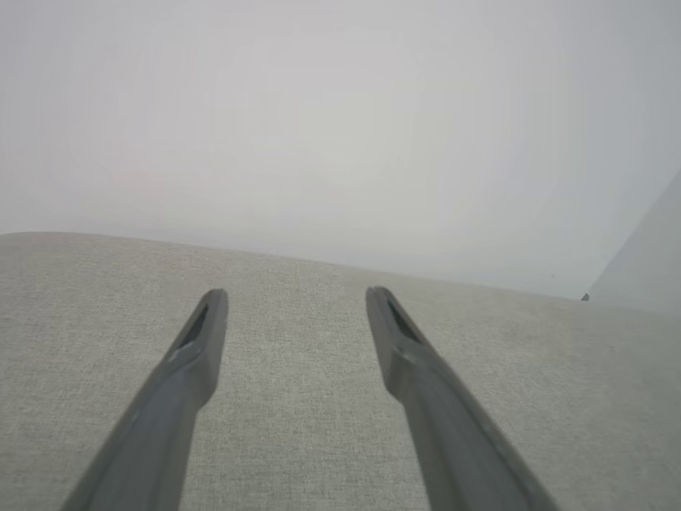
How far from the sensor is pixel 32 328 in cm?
23.3

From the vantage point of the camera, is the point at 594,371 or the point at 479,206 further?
the point at 479,206

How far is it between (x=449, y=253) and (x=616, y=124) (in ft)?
1.072

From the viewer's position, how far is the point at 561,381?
321mm

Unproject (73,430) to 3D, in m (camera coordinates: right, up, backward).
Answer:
(-0.153, -0.101, -0.182)

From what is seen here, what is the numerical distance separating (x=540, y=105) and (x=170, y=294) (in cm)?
56.2

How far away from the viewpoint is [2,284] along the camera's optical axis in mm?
265

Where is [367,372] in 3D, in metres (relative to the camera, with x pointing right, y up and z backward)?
(0.019, -0.090, -0.275)

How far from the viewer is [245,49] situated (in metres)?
0.401

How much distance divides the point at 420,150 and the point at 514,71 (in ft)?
0.526

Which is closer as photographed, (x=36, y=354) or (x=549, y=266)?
(x=36, y=354)

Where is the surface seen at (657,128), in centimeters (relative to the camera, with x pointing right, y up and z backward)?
(52.2, 21.0, -60.6)

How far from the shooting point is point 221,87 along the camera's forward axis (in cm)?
41.9

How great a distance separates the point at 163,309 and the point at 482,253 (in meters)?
0.554

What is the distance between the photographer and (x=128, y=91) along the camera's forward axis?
397mm

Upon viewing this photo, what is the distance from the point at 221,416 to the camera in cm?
21.3

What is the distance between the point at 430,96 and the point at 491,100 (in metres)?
0.093

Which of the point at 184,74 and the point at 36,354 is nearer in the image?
the point at 36,354

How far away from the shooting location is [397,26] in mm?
425

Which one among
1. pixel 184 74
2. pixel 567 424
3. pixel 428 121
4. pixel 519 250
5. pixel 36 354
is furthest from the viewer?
pixel 519 250

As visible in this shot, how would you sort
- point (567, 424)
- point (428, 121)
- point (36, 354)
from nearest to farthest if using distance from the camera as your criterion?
point (36, 354) < point (567, 424) < point (428, 121)

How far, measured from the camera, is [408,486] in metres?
0.210

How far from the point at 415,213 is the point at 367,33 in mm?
273
